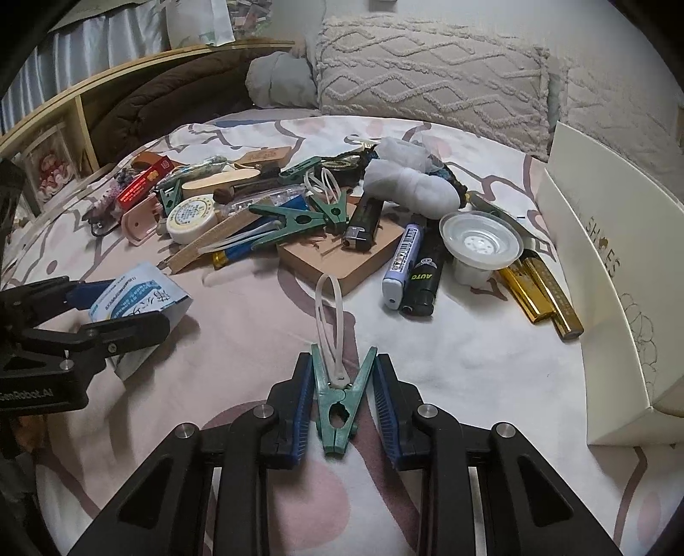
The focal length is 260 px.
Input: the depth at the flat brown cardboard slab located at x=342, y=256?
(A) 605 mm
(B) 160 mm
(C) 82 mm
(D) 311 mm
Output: (B)
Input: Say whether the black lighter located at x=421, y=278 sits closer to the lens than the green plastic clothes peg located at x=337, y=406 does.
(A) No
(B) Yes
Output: (A)
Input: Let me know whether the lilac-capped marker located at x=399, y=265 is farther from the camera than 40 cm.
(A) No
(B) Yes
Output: (A)
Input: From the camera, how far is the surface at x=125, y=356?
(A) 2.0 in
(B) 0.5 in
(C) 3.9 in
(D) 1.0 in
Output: (C)
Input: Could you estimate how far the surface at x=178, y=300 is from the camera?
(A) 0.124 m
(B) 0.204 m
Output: (A)
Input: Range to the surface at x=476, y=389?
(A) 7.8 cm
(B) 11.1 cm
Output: (B)
